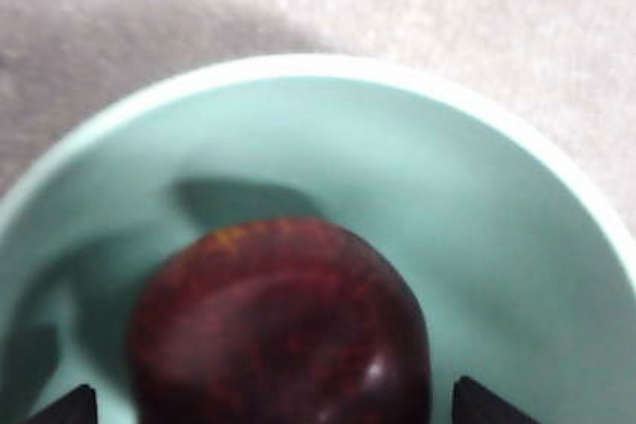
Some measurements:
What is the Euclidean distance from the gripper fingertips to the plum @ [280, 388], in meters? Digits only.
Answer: 0.018
